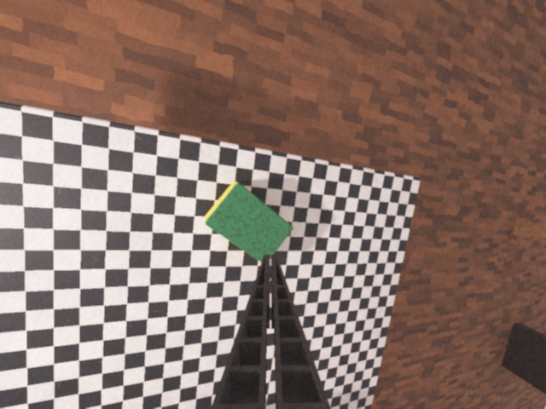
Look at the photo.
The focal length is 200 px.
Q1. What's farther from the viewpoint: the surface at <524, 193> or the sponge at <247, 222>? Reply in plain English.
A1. It would be the surface at <524, 193>.

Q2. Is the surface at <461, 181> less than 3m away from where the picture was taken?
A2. yes

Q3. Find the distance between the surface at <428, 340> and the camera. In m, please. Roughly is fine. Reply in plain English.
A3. About 1.57m.

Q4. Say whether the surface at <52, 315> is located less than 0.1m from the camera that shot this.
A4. no

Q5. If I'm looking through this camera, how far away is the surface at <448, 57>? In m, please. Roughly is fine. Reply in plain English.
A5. Estimated at 1.18m.

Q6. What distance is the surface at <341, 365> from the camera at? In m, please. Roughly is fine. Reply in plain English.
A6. The surface at <341, 365> sits about 0.37m away.

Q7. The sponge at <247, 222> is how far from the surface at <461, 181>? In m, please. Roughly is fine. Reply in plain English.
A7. I get 1.80m.

